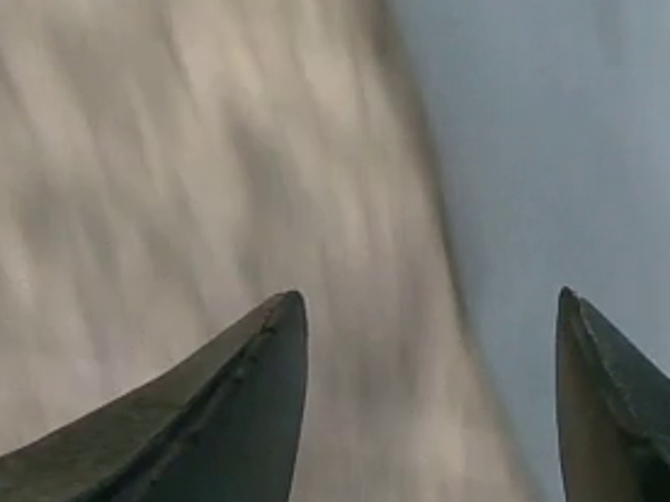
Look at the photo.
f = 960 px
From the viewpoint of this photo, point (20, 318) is 19.4 centimetres away.
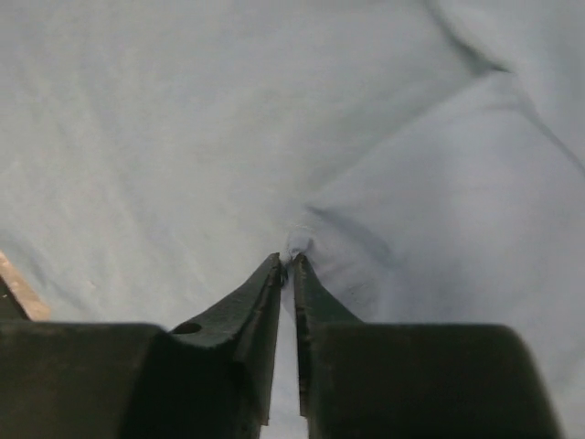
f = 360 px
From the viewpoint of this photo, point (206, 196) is 20.3 centimetres away.
